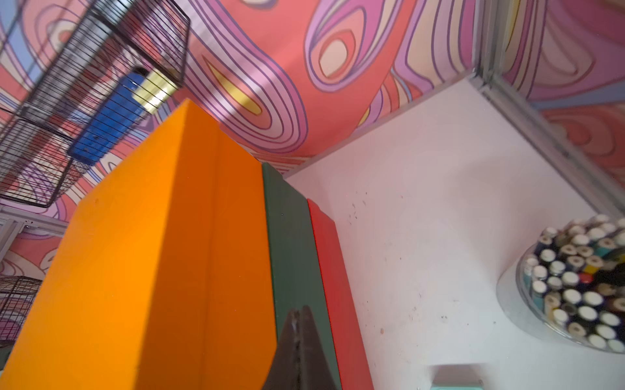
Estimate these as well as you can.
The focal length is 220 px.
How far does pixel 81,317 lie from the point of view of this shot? 17 cm
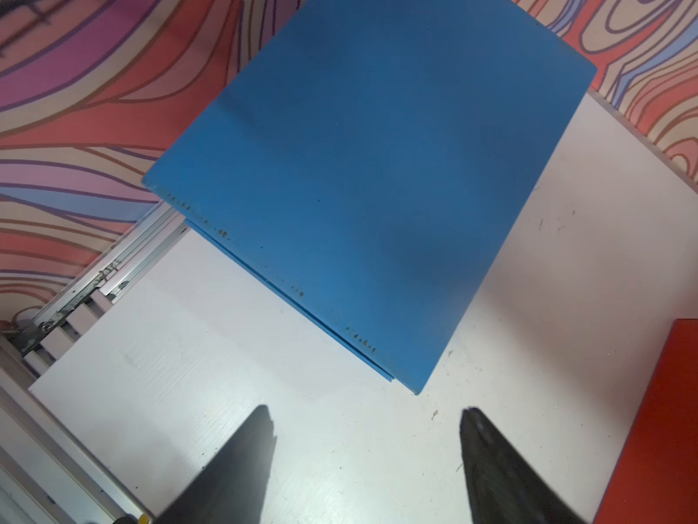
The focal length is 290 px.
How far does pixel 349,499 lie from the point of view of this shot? 30 cm
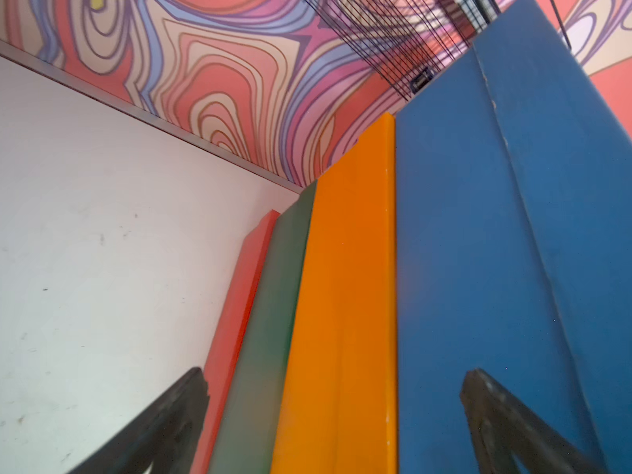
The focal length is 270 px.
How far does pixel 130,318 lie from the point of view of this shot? 38 cm
